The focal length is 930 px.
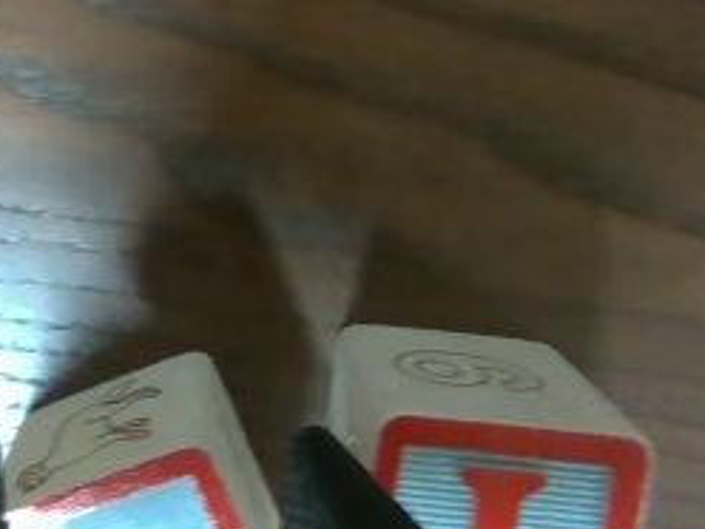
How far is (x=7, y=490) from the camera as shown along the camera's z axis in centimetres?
10.7

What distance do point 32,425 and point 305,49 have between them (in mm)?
63

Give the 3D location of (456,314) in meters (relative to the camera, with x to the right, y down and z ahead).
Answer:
(0.013, 0.007, 0.135)

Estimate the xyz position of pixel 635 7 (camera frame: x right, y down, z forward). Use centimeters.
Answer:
(3.6, -3.4, 12.8)

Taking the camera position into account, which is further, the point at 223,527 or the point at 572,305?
the point at 572,305

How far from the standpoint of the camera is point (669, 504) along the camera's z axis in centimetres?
14.7

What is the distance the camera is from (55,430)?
118 millimetres

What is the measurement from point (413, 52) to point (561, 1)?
0.78 inches

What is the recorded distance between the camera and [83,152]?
4.76 inches

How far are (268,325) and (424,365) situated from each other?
0.024 meters

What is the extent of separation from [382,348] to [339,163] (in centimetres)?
2.5

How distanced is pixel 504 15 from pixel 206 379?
0.062 meters

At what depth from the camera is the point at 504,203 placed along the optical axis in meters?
0.132

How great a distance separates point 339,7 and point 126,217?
0.040 metres

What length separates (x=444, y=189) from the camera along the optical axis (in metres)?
0.130

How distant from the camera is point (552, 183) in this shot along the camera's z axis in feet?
0.435

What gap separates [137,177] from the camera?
0.404 ft

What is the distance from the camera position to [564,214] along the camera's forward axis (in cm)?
13.4

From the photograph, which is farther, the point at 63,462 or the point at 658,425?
the point at 658,425

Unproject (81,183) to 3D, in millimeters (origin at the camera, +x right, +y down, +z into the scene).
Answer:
(-37, -11, 122)

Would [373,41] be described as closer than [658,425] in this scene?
Yes
